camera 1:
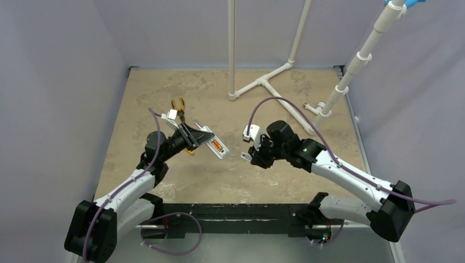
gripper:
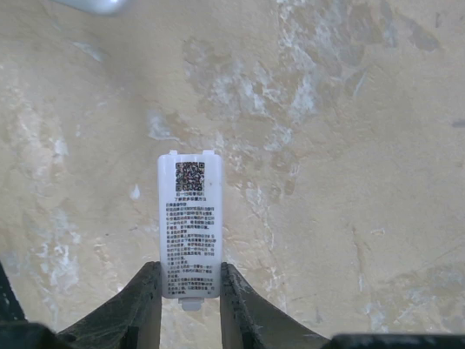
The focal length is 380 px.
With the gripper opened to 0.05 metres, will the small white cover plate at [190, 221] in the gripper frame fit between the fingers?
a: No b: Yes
b
